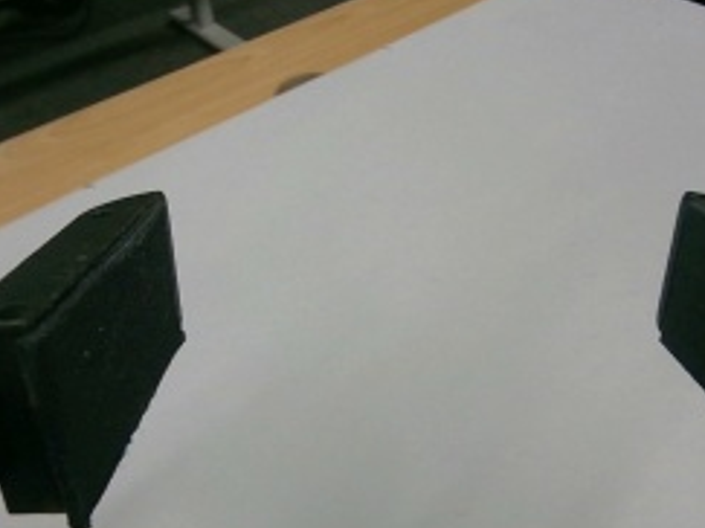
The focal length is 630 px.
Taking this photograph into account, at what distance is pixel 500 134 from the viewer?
329 mm

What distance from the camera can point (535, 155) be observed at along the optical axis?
1.039 ft

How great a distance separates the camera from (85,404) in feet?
0.249

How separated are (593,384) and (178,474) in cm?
14.6

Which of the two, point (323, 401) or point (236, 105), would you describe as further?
point (236, 105)

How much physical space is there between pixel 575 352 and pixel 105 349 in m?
0.193

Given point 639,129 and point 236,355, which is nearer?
point 236,355

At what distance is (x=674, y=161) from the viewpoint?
0.308 m

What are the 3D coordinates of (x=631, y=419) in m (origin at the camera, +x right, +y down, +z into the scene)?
(0.096, 0.053, 0.213)

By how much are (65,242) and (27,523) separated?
0.154m

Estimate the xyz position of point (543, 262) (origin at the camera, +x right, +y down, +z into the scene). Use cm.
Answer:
(8.2, -0.1, 26.5)

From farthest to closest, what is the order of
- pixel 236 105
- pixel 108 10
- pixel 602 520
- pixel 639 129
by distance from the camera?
pixel 108 10 → pixel 236 105 → pixel 639 129 → pixel 602 520

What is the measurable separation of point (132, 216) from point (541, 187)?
24.2cm

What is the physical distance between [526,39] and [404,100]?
4.21 inches

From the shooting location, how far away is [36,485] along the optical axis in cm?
7.3

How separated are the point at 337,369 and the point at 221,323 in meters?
0.051

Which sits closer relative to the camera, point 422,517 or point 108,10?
point 422,517

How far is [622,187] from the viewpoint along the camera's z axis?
29.7 cm

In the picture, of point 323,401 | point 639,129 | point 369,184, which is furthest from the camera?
point 639,129

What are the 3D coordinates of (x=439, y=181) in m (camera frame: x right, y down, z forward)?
(0.043, -0.040, 0.305)

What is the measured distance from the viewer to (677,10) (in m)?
0.417

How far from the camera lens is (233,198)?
0.301 metres

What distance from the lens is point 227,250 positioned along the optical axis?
27.7 centimetres
